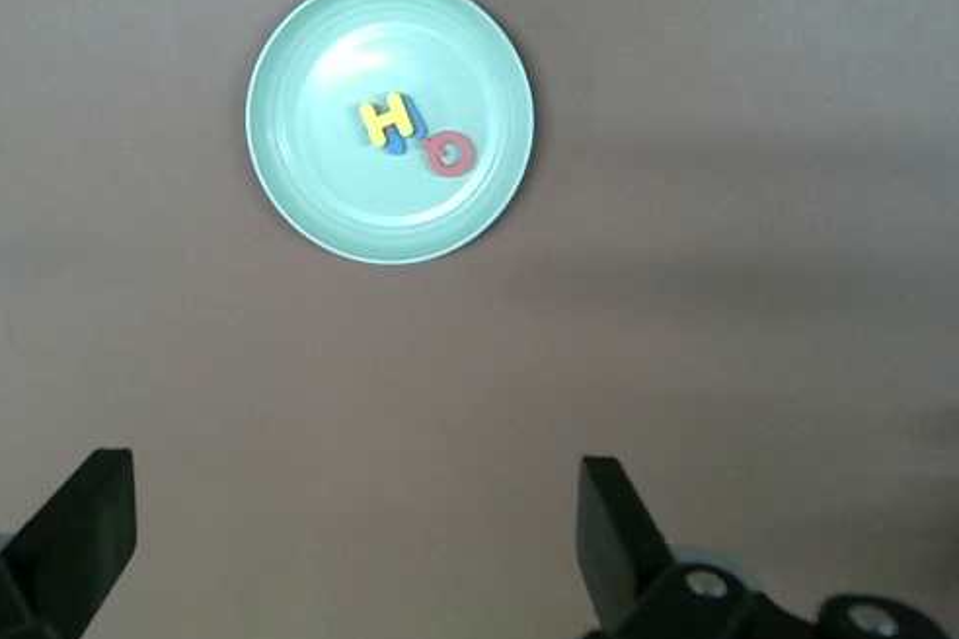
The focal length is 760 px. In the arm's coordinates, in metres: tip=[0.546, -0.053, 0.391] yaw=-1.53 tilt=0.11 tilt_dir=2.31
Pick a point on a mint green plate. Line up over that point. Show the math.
Mint green plate: pixel (406, 199)
Spot straight below the gripper: (438, 208)
Error right in the image ≈ -0.024 m
Error up in the image ≈ 0.007 m
Image right, in the arm's axes = (cos(yaw), sin(yaw)) = (cos(-1.53), sin(-1.53)) = (0.041, -0.999)
Image up, in the arm's axes = (-sin(yaw), cos(yaw)) = (0.999, 0.041)
Move = error right × image right + error up × image up = -0.024 × (0.041, -0.999) + 0.007 × (0.999, 0.041) = (0.006, 0.024) m
Goal = tip + move = (0.546, -0.053) + (0.006, 0.024) = (0.552, -0.029) m
Length of the move = √(0.006² + 0.024²) = 0.025 m
Lined up before moving (within 0.02 m)? 0.025 ≥ 0.02, so no
